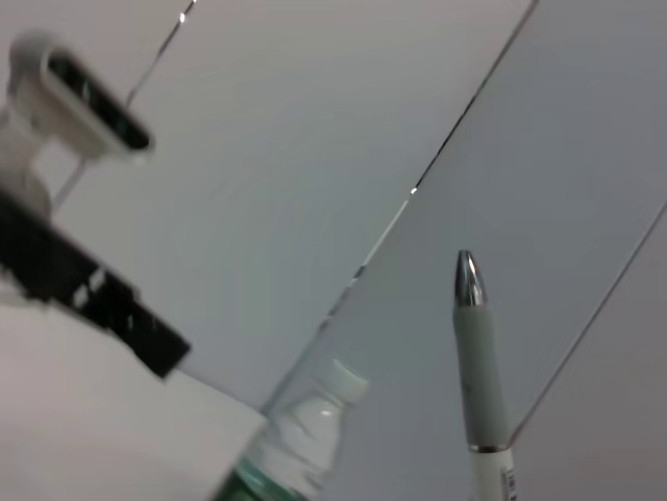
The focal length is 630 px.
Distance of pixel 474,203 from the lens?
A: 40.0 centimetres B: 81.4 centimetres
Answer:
B
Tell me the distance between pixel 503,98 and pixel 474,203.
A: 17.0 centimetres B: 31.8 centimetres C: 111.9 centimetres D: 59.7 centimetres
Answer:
A
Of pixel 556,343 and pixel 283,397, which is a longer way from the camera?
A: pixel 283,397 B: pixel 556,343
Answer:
A
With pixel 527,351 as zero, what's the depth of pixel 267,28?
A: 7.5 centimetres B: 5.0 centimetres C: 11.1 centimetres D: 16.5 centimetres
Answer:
D
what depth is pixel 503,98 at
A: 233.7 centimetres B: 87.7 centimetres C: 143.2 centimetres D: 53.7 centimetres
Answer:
B
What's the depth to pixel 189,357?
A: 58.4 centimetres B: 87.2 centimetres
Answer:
B
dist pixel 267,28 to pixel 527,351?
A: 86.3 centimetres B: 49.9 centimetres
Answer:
B
